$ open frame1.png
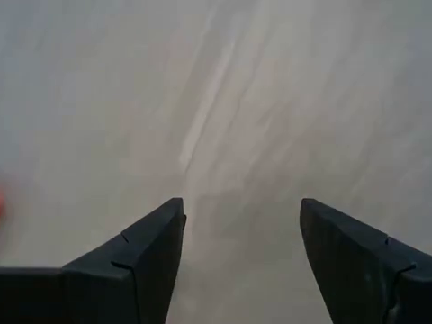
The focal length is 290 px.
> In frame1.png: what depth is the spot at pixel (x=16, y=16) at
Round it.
Close to 24 cm.
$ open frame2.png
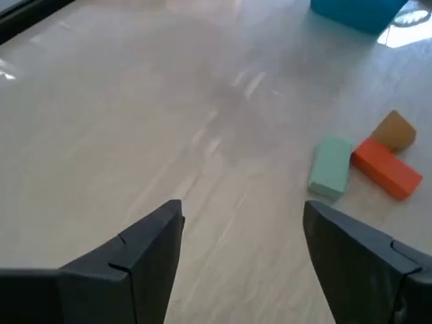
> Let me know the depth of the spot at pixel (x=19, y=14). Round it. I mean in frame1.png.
About 24 cm from the camera.
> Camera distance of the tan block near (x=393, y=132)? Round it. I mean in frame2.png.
Roughly 28 cm from the viewpoint.
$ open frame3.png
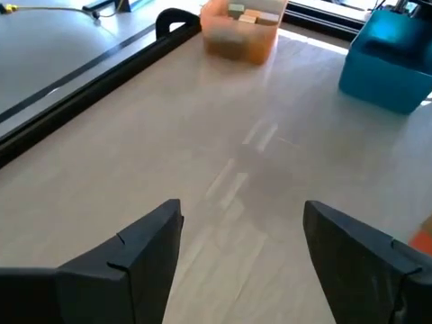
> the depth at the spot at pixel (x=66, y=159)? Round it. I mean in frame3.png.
That's 33 cm.
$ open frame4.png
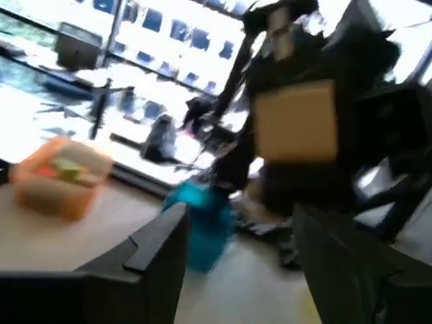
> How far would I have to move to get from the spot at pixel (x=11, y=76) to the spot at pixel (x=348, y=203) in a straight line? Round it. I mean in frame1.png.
roughly 27 cm
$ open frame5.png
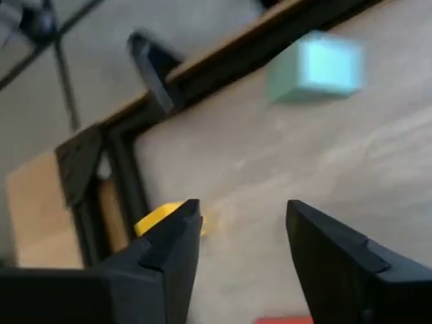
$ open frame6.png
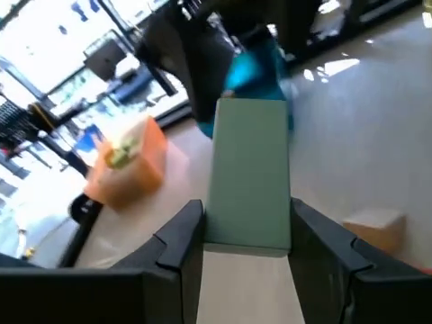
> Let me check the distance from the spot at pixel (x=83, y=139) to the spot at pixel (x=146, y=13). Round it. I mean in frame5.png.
Just about 136 cm.
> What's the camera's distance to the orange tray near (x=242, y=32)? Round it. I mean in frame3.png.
Somewhere near 45 cm.
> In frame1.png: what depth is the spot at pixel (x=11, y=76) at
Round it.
Around 23 cm.
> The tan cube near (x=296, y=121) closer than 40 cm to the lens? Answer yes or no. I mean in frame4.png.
yes
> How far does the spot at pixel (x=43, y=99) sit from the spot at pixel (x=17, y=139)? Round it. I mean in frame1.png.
It's about 4 cm.
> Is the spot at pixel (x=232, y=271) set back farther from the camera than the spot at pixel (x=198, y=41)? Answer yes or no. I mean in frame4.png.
no
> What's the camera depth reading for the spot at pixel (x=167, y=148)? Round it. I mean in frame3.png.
About 35 cm.
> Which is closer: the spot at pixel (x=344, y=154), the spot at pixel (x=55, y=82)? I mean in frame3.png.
The spot at pixel (x=344, y=154).
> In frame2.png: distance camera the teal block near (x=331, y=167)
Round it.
I'd estimate 26 cm.
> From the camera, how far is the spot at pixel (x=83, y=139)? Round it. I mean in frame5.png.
It's about 26 cm away.
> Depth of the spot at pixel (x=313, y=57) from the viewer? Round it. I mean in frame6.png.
The spot at pixel (x=313, y=57) sits about 50 cm away.
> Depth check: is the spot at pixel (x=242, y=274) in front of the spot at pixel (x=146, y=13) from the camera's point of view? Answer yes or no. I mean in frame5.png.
yes
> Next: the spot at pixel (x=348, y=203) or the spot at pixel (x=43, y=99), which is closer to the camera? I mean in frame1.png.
Should be the spot at pixel (x=348, y=203).
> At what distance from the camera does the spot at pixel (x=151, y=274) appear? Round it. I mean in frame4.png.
6 cm, roughly.
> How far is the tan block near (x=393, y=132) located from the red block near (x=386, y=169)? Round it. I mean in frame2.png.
approx 4 cm
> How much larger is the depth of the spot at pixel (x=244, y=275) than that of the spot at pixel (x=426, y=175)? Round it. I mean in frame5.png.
I'd say 4 cm.
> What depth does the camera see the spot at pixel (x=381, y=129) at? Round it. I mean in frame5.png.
It's roughly 18 cm from the lens.
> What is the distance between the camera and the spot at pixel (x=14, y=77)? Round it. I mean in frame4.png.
Roughly 271 cm.
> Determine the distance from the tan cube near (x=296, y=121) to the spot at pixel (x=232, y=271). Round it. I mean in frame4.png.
I get 39 cm.
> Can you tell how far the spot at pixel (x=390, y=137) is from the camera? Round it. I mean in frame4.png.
Roughly 19 cm from the viewpoint.
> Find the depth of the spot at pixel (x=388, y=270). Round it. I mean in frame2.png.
It's about 6 cm away.
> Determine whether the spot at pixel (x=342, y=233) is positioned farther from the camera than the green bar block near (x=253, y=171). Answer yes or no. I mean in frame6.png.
no
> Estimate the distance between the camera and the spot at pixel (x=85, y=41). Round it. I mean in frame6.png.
Depth: 302 cm.
